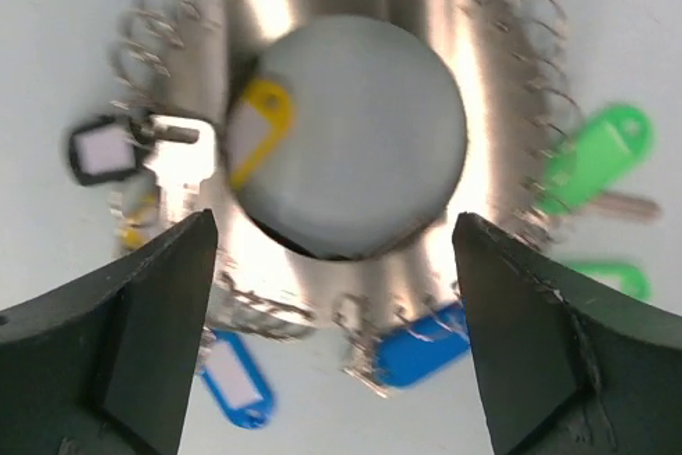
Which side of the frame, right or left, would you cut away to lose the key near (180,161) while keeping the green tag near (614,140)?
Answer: left
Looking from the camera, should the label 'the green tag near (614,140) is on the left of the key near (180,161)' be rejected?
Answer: yes
